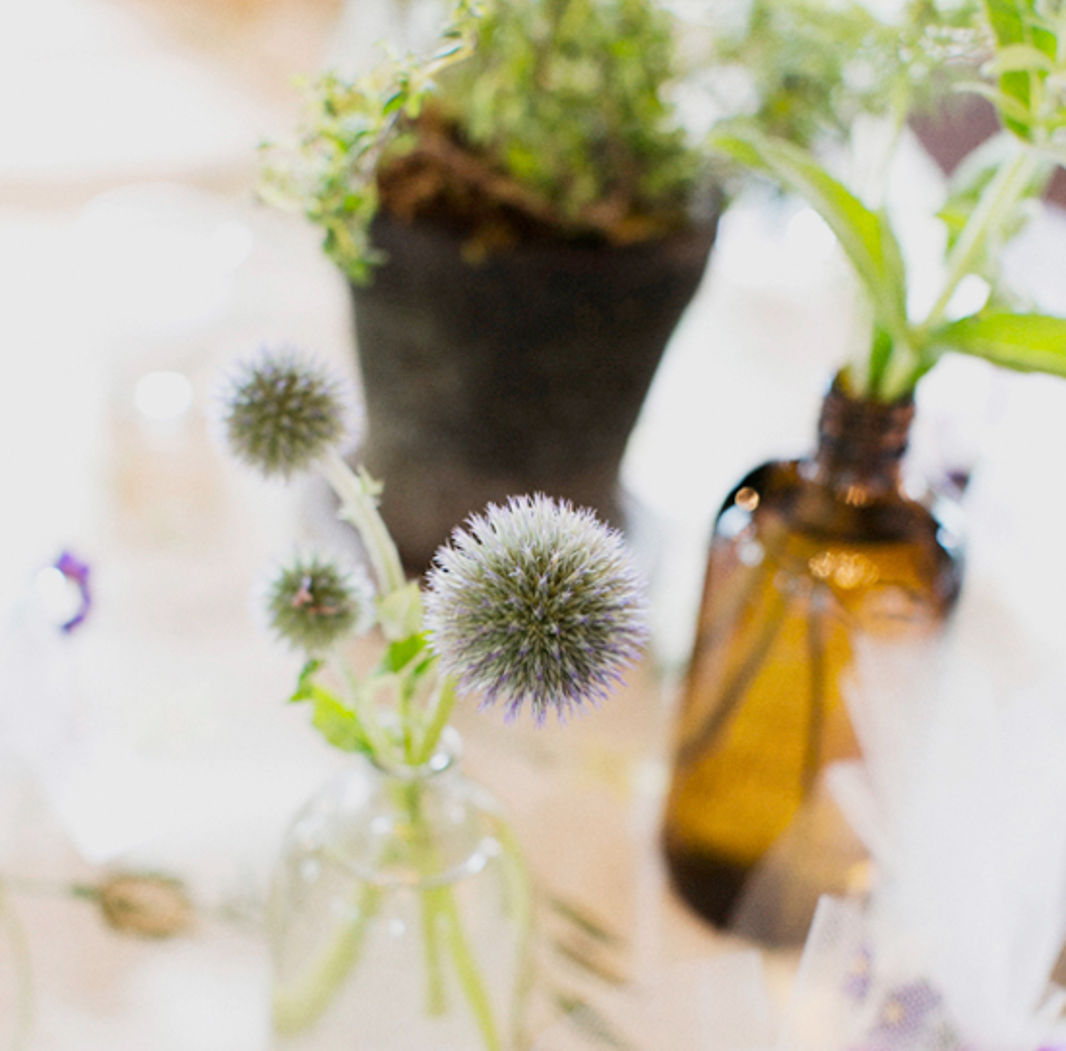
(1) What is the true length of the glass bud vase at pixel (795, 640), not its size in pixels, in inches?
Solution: 5.8 in or so.
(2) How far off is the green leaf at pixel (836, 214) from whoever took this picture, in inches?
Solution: I'd estimate 15.6 in.
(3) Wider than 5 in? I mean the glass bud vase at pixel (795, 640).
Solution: no
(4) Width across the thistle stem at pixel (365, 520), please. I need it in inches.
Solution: Close to 0.2 in.
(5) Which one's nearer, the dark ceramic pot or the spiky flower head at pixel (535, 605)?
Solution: The spiky flower head, it seems.
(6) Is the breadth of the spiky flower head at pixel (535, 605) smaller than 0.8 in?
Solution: no
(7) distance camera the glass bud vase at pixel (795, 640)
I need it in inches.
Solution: I'd say 18.9 in.
